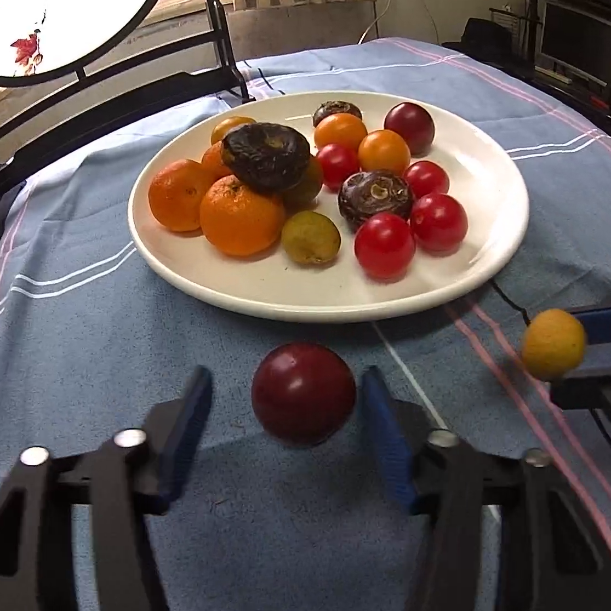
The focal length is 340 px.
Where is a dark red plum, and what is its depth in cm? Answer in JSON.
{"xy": [303, 394], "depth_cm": 10.6}
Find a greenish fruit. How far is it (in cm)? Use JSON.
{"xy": [310, 237], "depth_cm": 15.9}
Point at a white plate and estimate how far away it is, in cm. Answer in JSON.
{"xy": [498, 252], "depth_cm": 13.1}
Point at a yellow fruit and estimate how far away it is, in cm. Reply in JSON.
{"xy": [552, 345], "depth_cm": 8.3}
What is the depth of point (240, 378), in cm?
14.6
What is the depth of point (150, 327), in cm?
16.9
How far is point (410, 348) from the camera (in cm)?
14.4
